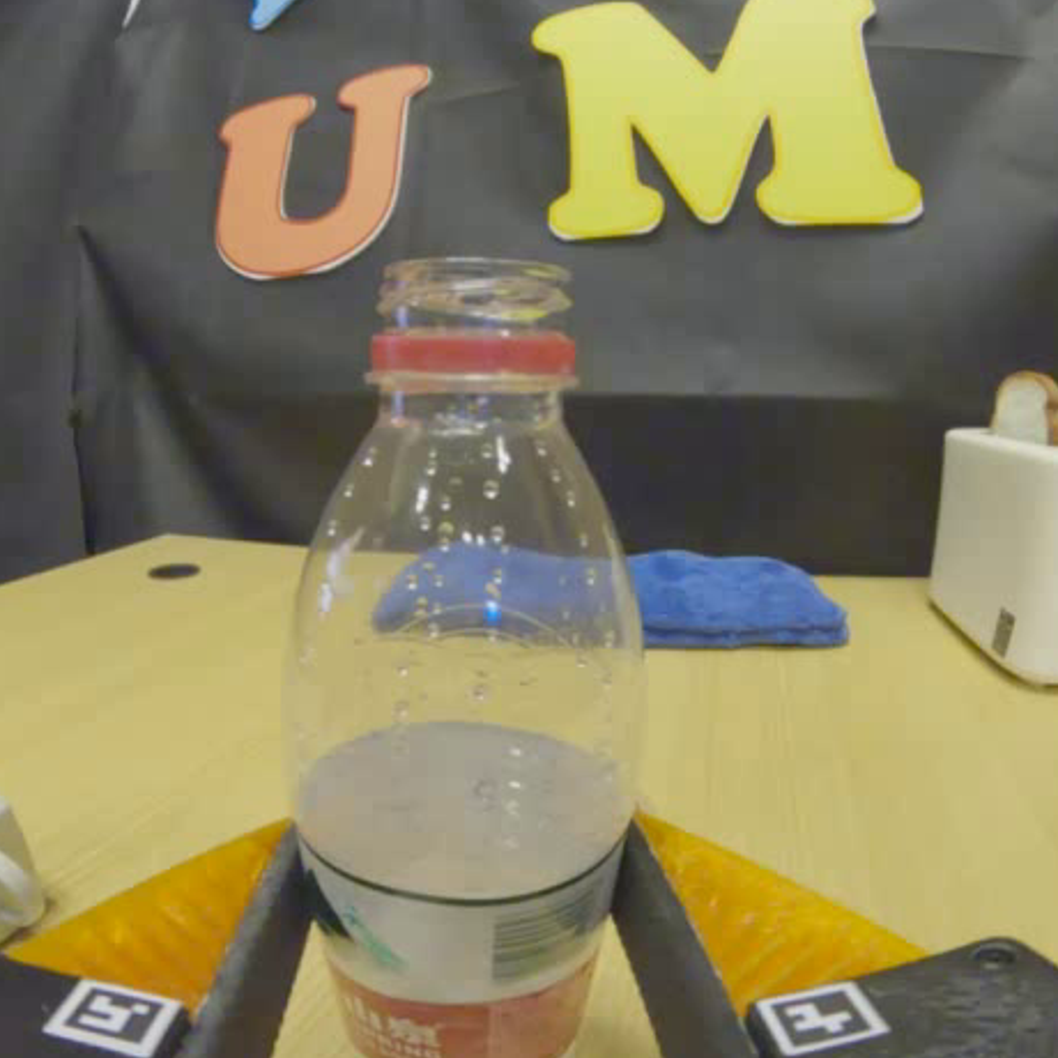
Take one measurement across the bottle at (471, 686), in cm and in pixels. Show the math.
Real size ≈ 5.4 cm
Endpoints: (286, 686), (642, 686)
Size in pixels = 642 − 286 = 356 px
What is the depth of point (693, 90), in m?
0.534
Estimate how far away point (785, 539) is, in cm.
60.8
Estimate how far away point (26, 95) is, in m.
0.813
